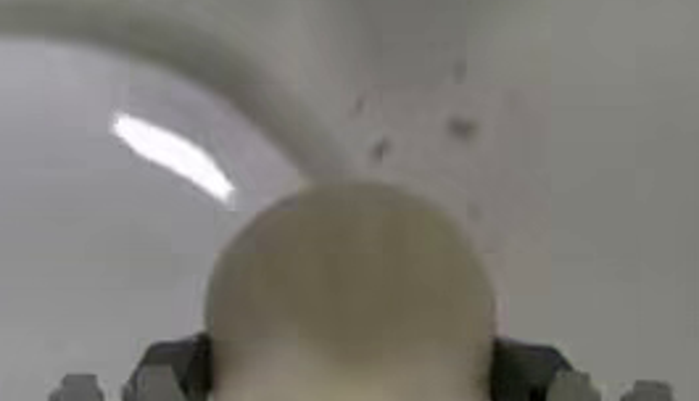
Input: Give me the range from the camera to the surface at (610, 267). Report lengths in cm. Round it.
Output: 42
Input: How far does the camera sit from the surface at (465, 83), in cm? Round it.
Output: 41
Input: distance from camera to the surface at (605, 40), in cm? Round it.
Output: 42
